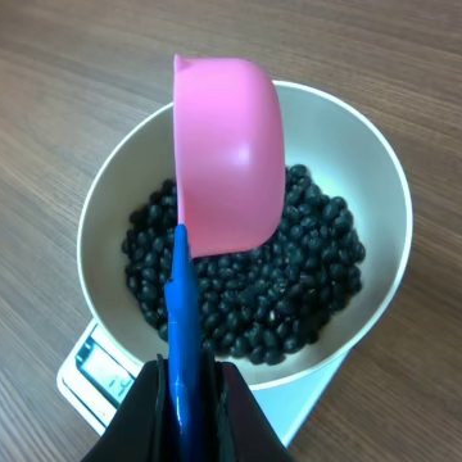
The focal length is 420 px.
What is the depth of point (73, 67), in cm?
45.0
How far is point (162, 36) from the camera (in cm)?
42.6
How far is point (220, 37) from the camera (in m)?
0.400
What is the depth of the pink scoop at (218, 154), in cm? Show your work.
Physical span: about 3.3 cm
Edge pixels: (176, 156), (284, 151)
Span in the image = sqrt((284 - 176)^2 + (156 - 151)^2) = 108 px
Depth = focal length * physical span / span in the image = 420 * 3.3 / 108 = 12.8 cm
